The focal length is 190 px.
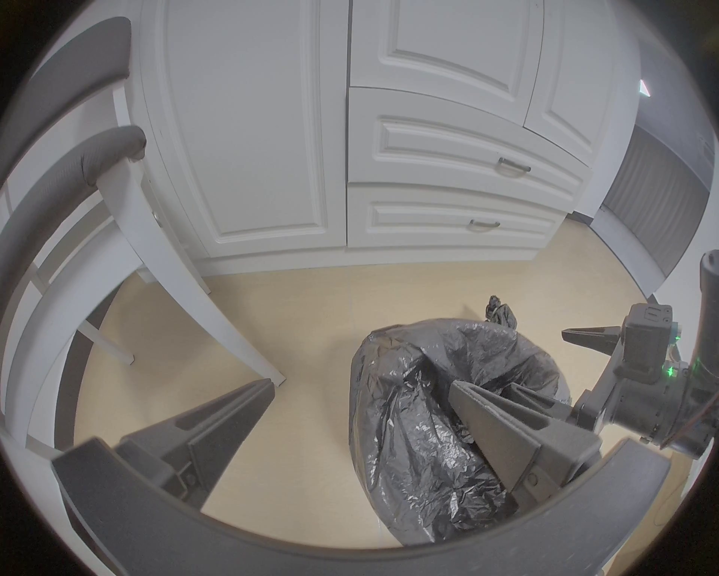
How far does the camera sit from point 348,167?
1.167ft

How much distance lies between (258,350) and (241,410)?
404 mm

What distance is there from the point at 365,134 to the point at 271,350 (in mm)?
491

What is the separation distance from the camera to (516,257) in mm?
638

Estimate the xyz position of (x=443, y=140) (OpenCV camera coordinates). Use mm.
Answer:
(170, -296, 312)

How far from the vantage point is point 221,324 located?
0.600 feet

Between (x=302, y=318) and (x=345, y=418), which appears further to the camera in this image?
(x=302, y=318)

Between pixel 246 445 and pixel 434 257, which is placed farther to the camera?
pixel 434 257

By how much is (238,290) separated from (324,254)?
27.7 cm

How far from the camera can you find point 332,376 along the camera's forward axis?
1.266ft

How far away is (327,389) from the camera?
0.37m

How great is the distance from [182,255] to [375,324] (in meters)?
0.53

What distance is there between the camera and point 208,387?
1.110 ft

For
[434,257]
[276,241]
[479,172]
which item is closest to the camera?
[479,172]

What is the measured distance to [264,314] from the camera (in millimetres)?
474

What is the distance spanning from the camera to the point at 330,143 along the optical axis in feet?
1.03

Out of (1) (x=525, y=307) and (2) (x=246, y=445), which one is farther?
(1) (x=525, y=307)

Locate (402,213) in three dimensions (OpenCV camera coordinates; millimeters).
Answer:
(107, -184, 456)

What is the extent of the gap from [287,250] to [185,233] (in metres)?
0.29

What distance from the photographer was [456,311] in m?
0.50

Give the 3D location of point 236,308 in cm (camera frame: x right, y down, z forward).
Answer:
(-33.7, 5.5, 48.0)

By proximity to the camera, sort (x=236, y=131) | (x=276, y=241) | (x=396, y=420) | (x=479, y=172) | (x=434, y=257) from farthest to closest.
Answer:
(x=434, y=257)
(x=276, y=241)
(x=479, y=172)
(x=236, y=131)
(x=396, y=420)

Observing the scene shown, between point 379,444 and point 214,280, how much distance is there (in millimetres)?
647
